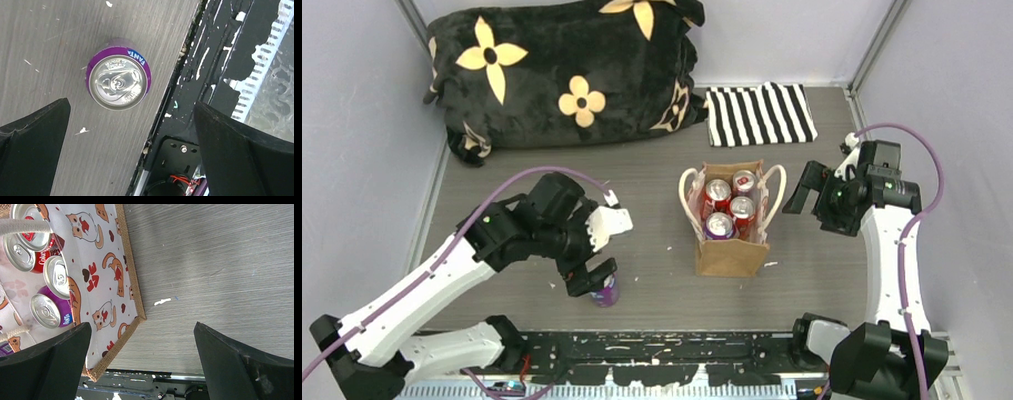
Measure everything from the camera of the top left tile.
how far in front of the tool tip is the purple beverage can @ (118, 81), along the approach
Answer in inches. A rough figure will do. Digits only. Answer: 2
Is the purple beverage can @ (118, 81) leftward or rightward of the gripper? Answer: left
